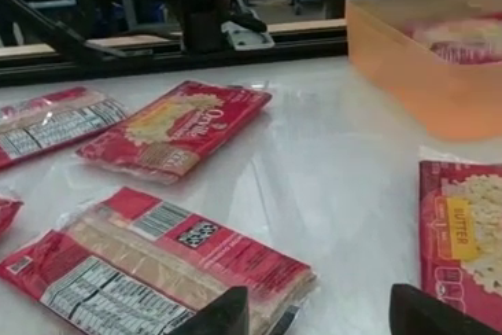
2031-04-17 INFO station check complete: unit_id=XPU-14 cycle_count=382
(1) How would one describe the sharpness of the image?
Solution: The image is somewhat soft, with fine print difficult to read.
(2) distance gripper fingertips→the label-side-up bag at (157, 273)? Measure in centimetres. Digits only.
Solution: 15.5
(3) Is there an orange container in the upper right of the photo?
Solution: Yes, there is.
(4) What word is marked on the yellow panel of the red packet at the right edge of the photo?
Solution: Butter
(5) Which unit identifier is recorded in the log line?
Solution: The unit identifier is XPU-14.
